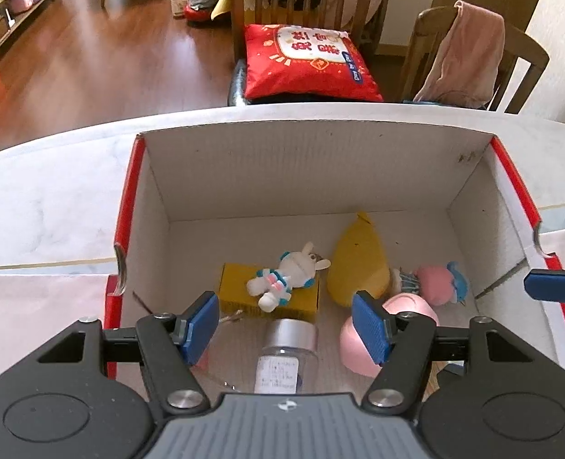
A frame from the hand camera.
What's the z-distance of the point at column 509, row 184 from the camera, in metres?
0.218 metres

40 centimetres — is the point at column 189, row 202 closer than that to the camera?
Yep

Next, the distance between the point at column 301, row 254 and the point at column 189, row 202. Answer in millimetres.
104 millimetres

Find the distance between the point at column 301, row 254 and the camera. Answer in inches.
9.1 inches

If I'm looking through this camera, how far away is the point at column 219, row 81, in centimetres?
161.9 centimetres

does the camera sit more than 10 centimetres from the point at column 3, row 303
Yep

